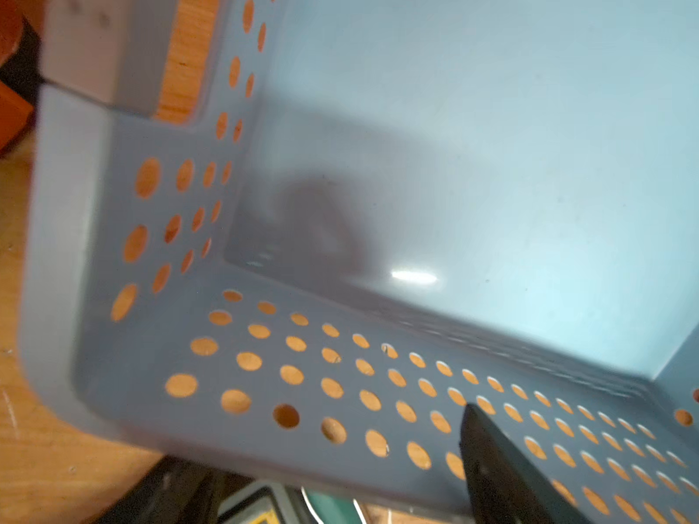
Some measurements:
Input: The spot at pixel column 499, row 209 closer than 6.9 cm to the lens? (yes/no)
Output: No
Input: depth of the spot at pixel column 452, row 315
Output: 15.7 cm
Input: For this photo, is the spot at pixel column 351, row 246 or the spot at pixel column 458, row 405 closer to the camera?
Output: The spot at pixel column 458, row 405
Input: From the camera, how far is the spot at pixel column 503, row 46?
Output: 13.4 cm
Input: Could you estimate how far the spot at pixel column 354, row 213 is from the camera?
Output: 14.3 cm
